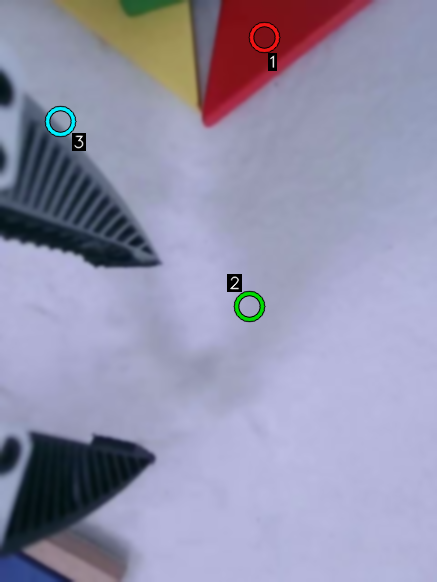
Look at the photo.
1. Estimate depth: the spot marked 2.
Around 14.3 cm.
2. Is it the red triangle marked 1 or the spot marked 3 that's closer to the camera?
The nearer one is the red triangle marked 1.
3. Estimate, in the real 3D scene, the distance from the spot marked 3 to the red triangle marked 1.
Just about 7.7 cm.
